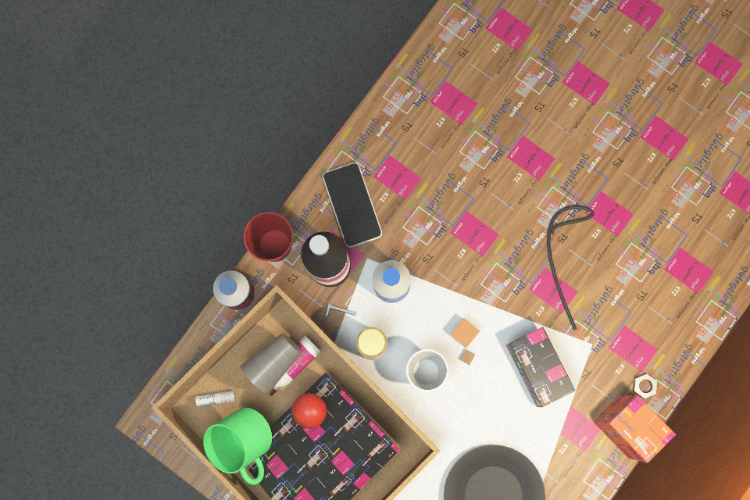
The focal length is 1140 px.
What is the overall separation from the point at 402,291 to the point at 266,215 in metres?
0.275

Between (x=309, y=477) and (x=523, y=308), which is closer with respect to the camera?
(x=309, y=477)

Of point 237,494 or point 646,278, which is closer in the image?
point 237,494

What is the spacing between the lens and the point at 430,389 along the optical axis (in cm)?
197.3

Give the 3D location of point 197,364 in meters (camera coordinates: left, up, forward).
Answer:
(0.306, -0.197, 1.970)

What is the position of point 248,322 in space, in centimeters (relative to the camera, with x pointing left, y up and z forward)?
(22.2, -12.6, 200.2)

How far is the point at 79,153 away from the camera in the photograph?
3093 mm

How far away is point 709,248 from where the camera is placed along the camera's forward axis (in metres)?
2.100

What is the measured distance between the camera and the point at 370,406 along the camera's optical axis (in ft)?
6.794

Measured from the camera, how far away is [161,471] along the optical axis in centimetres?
297.7

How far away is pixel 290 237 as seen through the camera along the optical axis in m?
2.068

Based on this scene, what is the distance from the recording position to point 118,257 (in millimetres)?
3053

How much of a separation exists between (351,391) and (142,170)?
1.255 meters

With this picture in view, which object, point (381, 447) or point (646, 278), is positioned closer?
point (381, 447)

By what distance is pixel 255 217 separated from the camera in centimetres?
200.9

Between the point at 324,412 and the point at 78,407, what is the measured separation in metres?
1.266

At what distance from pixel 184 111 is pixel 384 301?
1230mm
